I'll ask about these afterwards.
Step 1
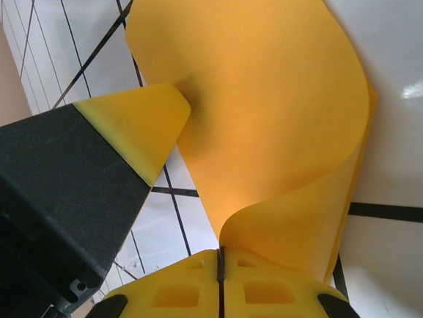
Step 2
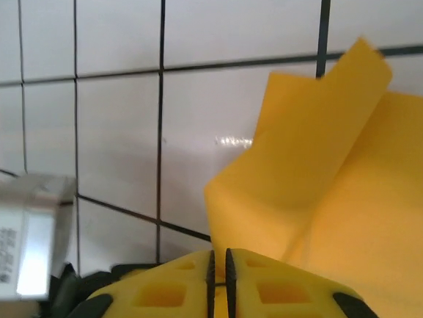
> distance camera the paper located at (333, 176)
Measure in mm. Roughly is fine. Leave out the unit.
125
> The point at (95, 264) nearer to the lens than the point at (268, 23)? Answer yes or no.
No.
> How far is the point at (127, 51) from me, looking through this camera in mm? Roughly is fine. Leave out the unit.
202
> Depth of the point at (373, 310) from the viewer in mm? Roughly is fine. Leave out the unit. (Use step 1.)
85
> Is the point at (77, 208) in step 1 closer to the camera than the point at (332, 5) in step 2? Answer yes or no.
Yes.
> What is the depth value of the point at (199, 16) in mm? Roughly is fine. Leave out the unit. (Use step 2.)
164
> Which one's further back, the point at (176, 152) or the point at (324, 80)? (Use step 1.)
point at (176, 152)
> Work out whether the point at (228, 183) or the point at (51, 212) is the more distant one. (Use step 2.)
point at (228, 183)
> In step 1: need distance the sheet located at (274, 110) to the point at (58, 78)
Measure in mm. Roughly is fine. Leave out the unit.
294
